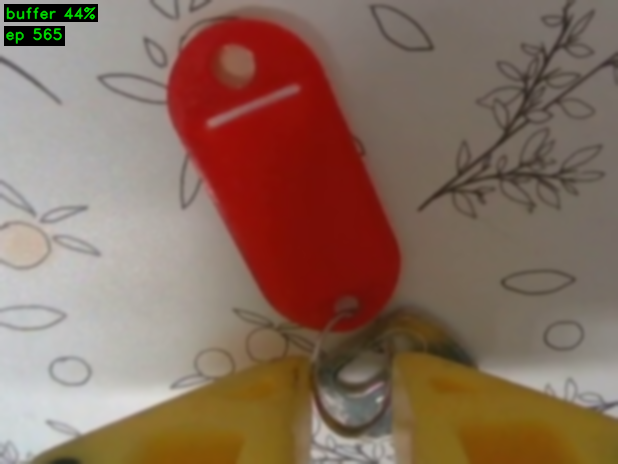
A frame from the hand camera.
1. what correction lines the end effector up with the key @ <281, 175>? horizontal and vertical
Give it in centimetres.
left 1.0 / up 2.8
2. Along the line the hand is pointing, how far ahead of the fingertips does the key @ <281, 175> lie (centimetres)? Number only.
1.2
